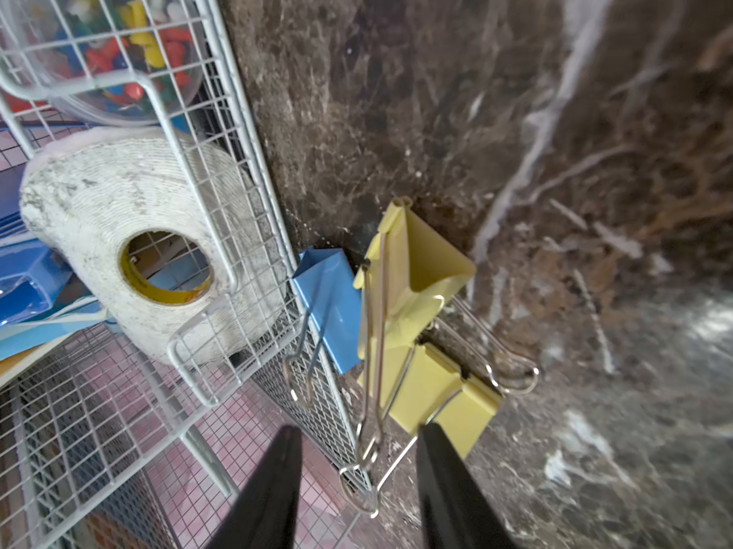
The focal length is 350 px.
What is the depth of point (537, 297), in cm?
10.0
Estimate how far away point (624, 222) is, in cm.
7.5
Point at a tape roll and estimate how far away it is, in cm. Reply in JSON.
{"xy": [103, 183], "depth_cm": 14.3}
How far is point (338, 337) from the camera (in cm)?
15.9
